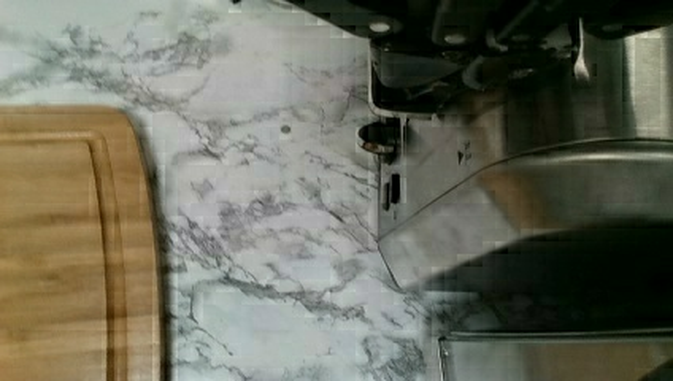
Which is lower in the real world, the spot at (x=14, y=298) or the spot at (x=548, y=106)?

the spot at (x=14, y=298)

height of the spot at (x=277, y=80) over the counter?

0.000 metres

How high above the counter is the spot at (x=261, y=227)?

0.000 metres

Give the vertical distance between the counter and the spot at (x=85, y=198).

0.019 metres

